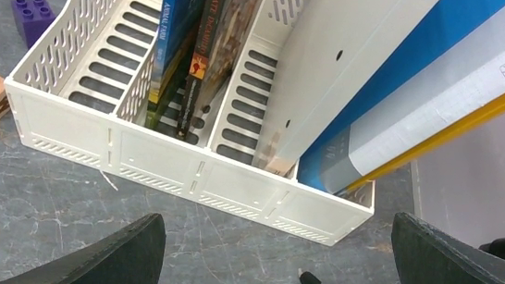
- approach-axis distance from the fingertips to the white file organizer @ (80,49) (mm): 287
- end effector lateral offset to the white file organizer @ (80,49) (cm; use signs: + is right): -21.1
